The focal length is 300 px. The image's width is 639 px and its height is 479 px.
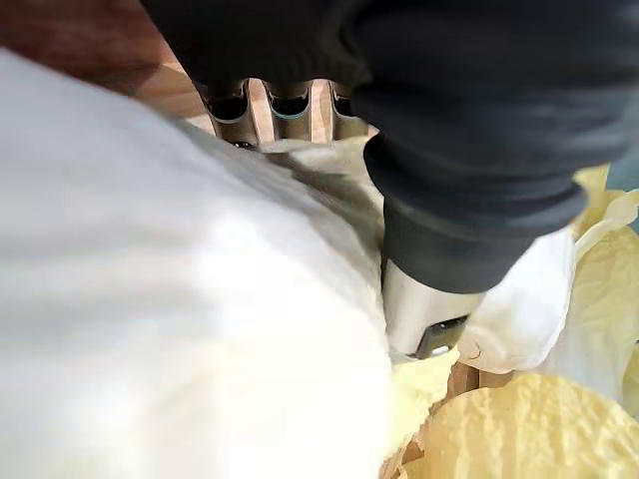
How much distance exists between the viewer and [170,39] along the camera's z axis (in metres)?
0.077

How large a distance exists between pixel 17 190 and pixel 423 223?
7.9 cm

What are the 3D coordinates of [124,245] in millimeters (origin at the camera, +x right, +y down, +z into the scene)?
(-41, 0, 60)

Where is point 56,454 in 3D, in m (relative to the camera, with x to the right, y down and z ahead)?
(-0.041, 0.031, 0.045)

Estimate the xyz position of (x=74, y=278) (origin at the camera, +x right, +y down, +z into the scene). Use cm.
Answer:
(-4.6, 0.6, 5.5)

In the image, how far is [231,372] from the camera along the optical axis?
2.44 inches

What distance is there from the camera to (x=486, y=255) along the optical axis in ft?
0.225

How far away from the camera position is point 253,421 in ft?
0.201

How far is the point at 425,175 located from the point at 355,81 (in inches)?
1.16

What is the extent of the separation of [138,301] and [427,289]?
0.203 feet

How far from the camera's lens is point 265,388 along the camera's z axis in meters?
0.065

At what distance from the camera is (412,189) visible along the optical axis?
2.48 inches

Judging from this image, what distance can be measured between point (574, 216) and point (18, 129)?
11.6cm

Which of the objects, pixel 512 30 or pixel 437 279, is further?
pixel 437 279

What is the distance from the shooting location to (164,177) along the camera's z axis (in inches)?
2.72

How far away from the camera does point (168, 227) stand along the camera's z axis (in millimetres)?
65

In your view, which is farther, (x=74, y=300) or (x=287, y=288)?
(x=287, y=288)

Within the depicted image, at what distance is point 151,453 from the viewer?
0.165 feet

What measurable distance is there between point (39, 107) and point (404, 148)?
7.9 centimetres

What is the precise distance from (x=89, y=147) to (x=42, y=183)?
0.48 inches

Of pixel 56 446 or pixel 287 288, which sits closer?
pixel 56 446
